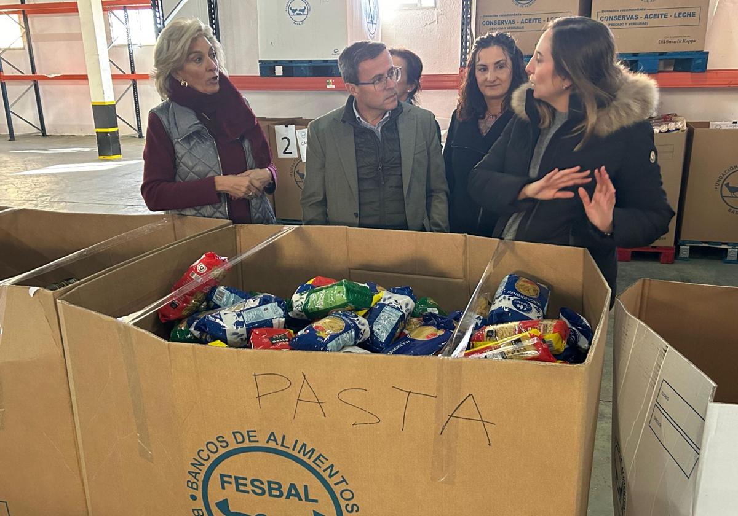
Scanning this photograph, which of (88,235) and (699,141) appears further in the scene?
(699,141)

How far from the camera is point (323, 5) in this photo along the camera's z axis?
4.15 m

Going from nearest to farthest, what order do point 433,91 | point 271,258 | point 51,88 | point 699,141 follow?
point 271,258
point 699,141
point 433,91
point 51,88

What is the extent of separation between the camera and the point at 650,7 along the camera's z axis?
12.1 ft

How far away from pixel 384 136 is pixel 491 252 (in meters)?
0.84

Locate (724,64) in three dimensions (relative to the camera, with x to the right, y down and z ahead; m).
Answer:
(2.69, -1.46, 4.39)

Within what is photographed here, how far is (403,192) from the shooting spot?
2.04 metres

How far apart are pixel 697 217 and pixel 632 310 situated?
348 cm

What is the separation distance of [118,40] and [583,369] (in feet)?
44.6

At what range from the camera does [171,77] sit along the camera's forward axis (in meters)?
1.98

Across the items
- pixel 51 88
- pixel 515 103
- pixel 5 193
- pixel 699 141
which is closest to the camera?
pixel 515 103

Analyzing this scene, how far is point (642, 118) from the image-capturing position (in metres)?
1.60

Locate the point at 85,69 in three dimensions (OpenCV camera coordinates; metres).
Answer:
(-6.19, -4.12, 12.67)

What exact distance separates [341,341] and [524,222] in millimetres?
863

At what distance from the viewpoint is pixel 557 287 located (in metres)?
1.31

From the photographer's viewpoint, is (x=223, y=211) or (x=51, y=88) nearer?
(x=223, y=211)

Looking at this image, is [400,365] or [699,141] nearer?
[400,365]

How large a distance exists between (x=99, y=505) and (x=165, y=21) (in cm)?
474

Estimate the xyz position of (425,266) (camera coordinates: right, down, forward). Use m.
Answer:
(0.14, 0.02, 1.44)

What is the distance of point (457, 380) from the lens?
0.79 metres

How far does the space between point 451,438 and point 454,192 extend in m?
1.68

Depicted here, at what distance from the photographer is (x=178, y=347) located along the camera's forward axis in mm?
873

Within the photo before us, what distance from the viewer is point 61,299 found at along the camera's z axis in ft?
3.34
